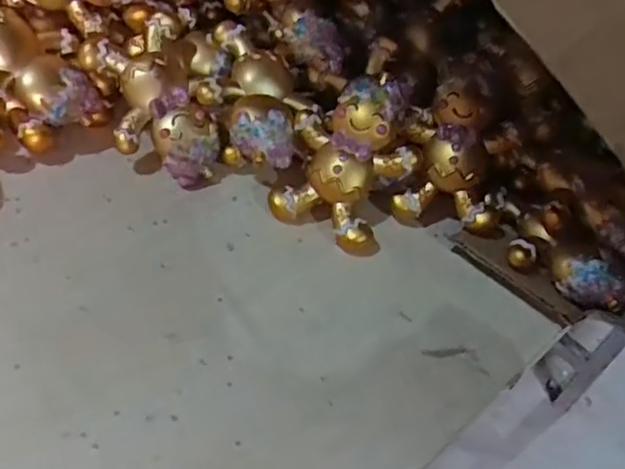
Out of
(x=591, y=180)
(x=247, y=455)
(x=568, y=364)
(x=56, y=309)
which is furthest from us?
(x=568, y=364)

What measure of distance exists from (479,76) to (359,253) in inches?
5.77

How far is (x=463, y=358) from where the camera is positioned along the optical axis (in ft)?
1.278

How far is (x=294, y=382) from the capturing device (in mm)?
358

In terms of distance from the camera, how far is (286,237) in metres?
0.433

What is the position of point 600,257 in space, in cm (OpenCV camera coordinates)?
(18.4, 1.5, 41.0)

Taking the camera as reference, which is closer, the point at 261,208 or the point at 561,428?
the point at 261,208

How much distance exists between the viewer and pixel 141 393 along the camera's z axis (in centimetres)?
34.1

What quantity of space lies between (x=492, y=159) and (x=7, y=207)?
0.336 metres

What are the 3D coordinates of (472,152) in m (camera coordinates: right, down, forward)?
(0.111, -0.057, 0.444)

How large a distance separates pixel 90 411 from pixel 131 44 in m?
0.277

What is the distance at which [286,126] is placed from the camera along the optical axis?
0.437m

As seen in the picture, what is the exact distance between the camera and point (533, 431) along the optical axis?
4.771ft

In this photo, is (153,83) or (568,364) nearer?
(153,83)

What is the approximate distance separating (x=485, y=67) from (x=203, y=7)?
24.1 cm

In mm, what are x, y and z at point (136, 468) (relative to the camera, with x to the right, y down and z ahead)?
(-87, 115, 314)

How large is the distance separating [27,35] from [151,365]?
251 millimetres

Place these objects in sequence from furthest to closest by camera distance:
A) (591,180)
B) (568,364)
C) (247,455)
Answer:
1. (568,364)
2. (591,180)
3. (247,455)

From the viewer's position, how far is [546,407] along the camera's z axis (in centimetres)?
150.6

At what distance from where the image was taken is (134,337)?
0.365m

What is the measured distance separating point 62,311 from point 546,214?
0.312m

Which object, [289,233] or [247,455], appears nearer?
[247,455]

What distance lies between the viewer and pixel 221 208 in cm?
44.9
